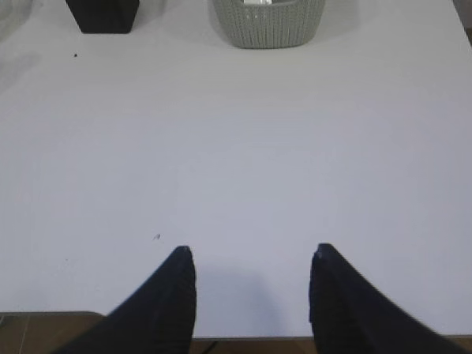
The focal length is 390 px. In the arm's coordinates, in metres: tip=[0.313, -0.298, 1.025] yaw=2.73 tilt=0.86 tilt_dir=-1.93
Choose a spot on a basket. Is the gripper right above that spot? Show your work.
Basket: at (267, 20)
Spot straight below the gripper: (263, 321)
Error right in the picture ≈ 0.015 m
Error up in the picture ≈ 0.346 m
Picture right, in the arm's axes = (cos(yaw), sin(yaw)) = (cos(2.73), sin(2.73)) = (-0.916, 0.400)
Picture up, in the arm's axes = (-sin(yaw), cos(yaw)) = (-0.400, -0.916)
Move = error right · picture right + error up · picture up = 0.015 · (-0.916, 0.400) + 0.346 · (-0.400, -0.916) = (-0.152, -0.311) m
Target = tip + move = (0.313, -0.298) + (-0.152, -0.311) = (0.161, -0.609) m
Distance to move = √((-0.152)² + (-0.311)²) = 0.346 m
Lined up (within 0.02 m)? 0.346 ≥ 0.02, so no
